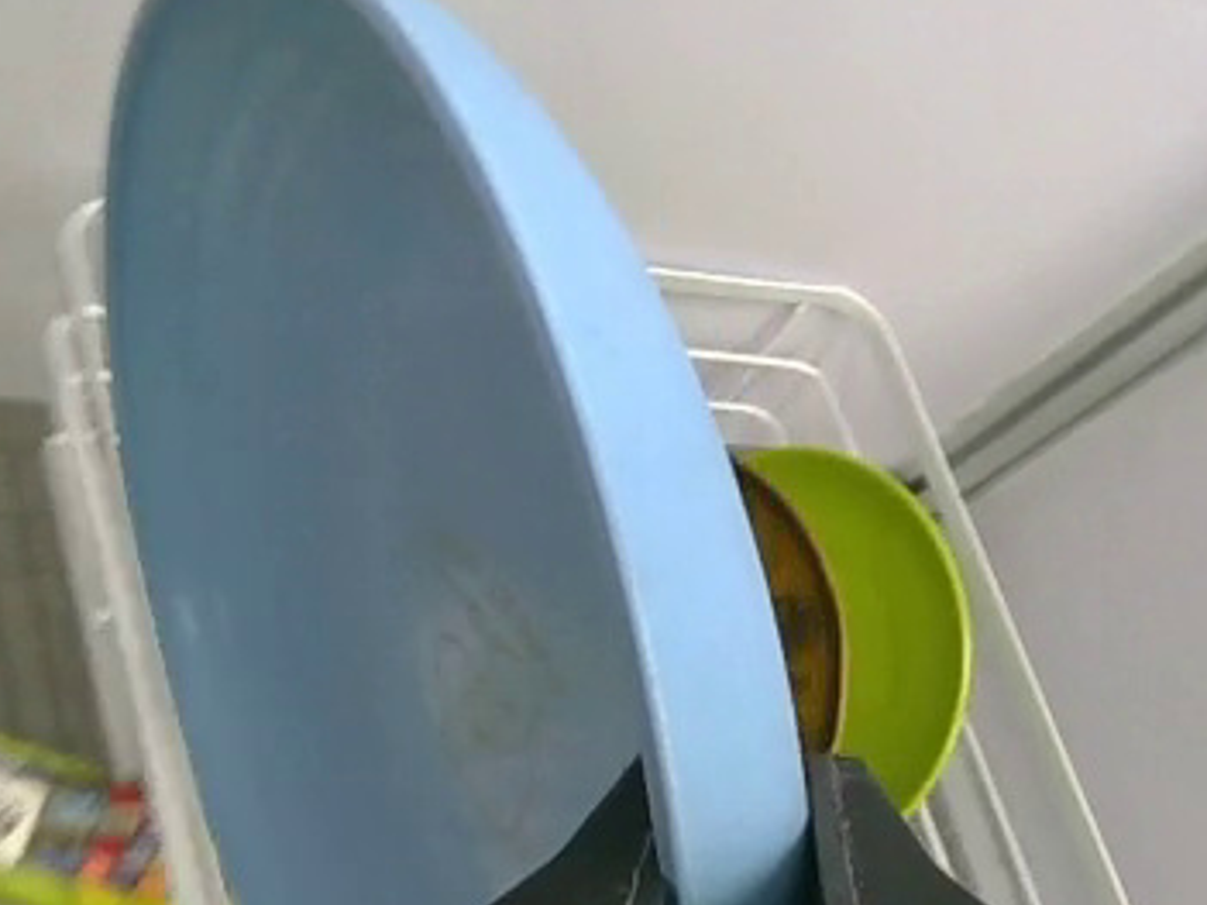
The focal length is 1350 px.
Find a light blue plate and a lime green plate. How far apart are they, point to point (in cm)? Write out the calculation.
Light blue plate: at (445, 545), depth ≈ 20.0 cm
Lime green plate: at (902, 607), depth ≈ 47.0 cm
Gap in the image plane ≈ 9.4 cm
Depth gap = 47.0 − 20.0 = 27.0 cm
Straight-line distance = √(gap in the image plane² + depth gap²) = √(9.4² + 27.0²) = 28.6 cm
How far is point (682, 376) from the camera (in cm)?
11.1
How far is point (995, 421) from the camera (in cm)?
68.4
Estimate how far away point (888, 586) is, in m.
0.47
